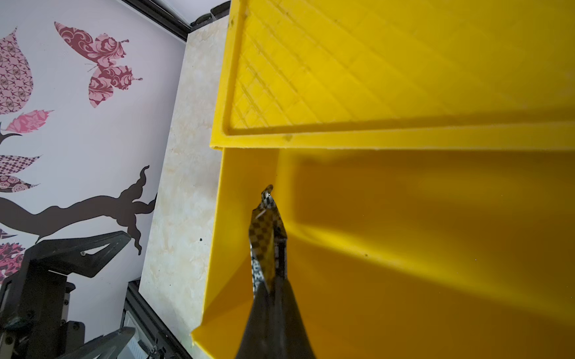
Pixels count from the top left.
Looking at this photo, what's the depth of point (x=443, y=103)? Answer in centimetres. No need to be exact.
7 centimetres
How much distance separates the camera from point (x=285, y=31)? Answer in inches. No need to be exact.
4 inches
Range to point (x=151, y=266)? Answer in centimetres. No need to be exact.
58 centimetres
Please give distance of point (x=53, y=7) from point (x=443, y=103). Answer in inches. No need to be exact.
29 inches
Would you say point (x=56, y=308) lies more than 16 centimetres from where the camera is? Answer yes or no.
Yes
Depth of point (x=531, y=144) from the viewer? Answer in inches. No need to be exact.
2 inches
